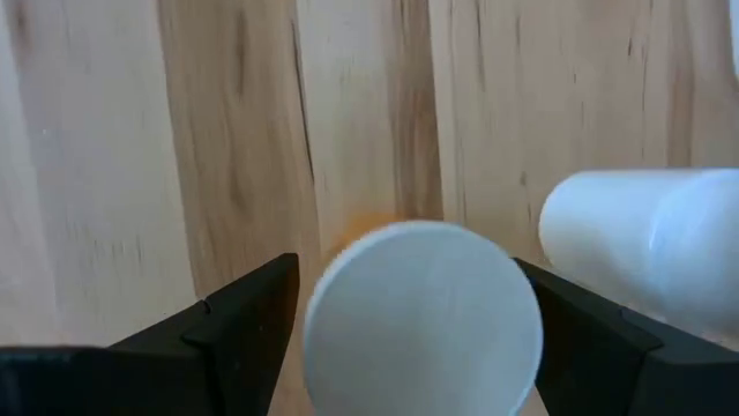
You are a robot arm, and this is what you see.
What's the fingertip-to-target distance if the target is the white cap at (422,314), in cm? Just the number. 4.3
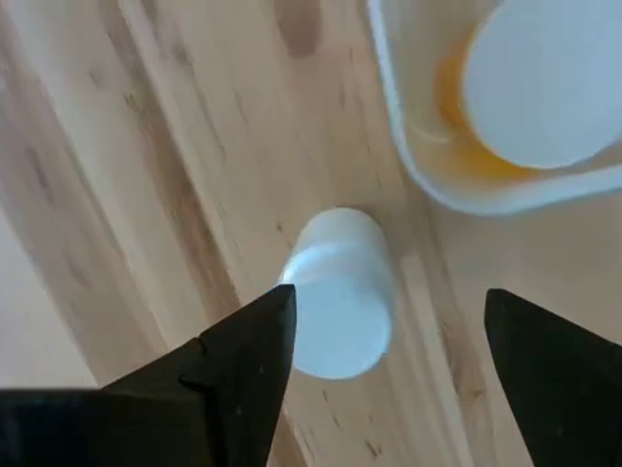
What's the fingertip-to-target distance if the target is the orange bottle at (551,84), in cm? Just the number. 6.9
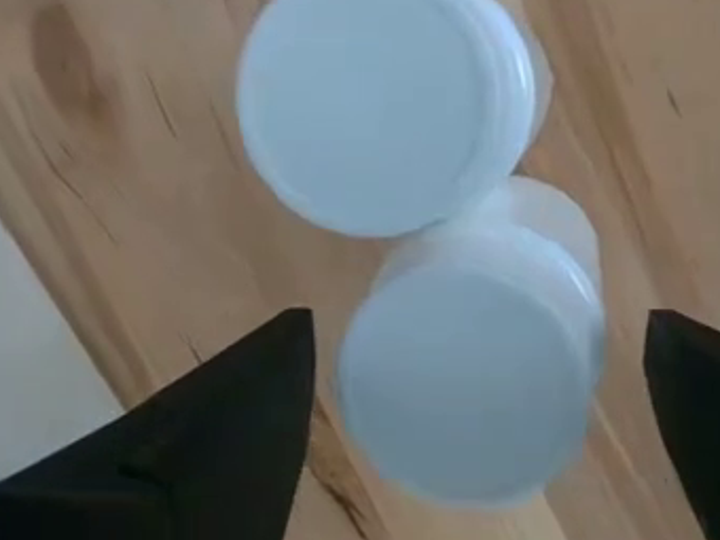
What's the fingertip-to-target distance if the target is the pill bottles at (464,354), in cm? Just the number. 1.9
